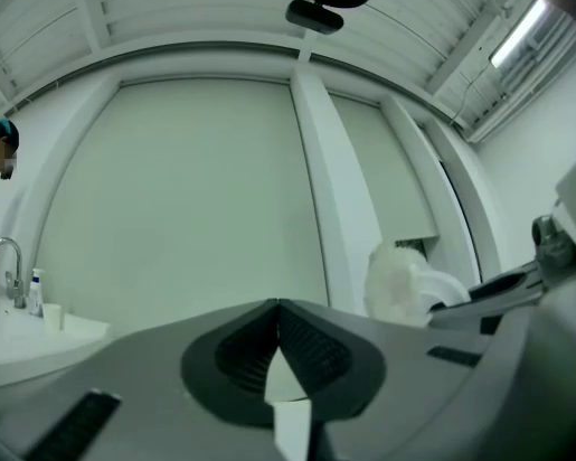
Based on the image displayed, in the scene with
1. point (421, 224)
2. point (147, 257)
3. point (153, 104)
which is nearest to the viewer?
point (147, 257)

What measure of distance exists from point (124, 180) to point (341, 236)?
3.458ft

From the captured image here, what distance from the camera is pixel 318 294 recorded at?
722 millimetres

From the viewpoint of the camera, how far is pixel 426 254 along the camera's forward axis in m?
1.199

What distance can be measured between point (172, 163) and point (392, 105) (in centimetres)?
197.3

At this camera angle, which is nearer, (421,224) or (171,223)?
(171,223)

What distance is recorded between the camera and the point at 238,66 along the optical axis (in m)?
0.961

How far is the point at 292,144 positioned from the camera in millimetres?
936

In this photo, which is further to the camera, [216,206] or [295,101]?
[295,101]

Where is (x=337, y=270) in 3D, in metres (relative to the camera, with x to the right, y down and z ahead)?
(0.201, 0.164, 0.675)

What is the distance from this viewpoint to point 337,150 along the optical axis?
0.815m

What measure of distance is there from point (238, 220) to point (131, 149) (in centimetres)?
76.0

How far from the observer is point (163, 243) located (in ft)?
1.925

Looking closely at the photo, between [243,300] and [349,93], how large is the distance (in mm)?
1891

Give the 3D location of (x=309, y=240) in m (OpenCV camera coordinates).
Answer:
(0.099, 0.045, 0.787)

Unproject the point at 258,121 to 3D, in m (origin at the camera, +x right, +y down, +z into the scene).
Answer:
(-0.179, -0.685, 0.928)

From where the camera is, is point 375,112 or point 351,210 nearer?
point 351,210

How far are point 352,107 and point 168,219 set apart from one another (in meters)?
1.664

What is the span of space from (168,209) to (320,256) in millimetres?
719

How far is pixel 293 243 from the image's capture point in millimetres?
760

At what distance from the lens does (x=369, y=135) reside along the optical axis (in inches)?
46.77

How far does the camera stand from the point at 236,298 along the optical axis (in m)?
0.616

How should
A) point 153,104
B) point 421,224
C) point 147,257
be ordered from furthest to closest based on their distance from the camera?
1. point 421,224
2. point 153,104
3. point 147,257
